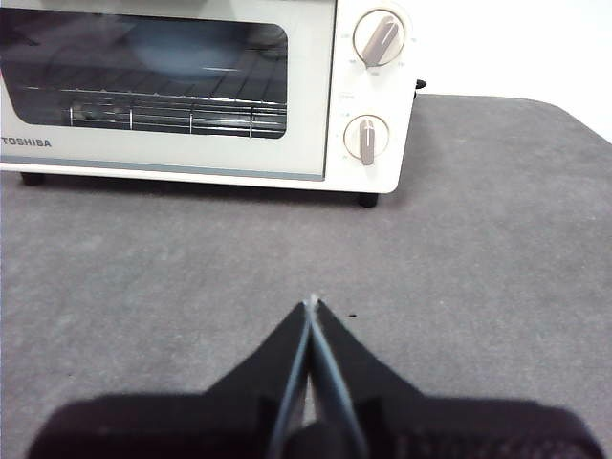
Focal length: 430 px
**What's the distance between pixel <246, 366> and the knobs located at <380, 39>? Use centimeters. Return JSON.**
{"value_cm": 27.5}

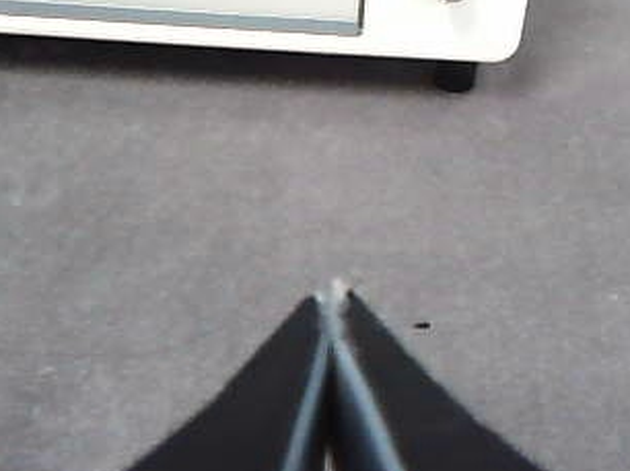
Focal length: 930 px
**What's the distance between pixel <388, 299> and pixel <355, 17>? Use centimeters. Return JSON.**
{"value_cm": 12.6}

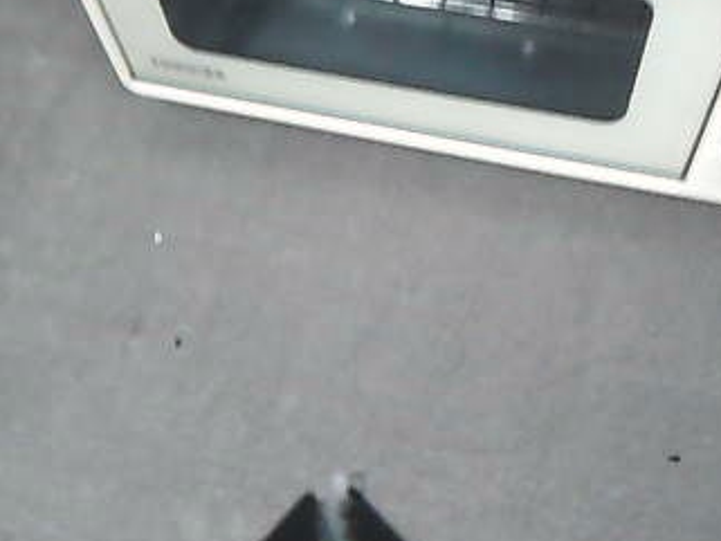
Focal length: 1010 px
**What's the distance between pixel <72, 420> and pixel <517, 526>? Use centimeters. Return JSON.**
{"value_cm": 22.2}

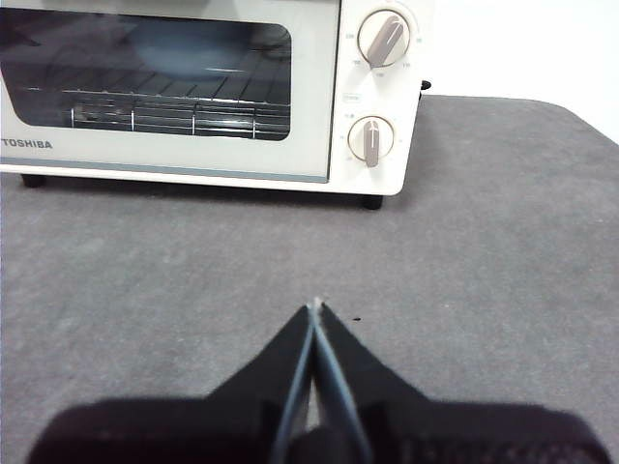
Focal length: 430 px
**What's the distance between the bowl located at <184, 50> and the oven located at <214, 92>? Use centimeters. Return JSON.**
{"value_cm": 3.5}

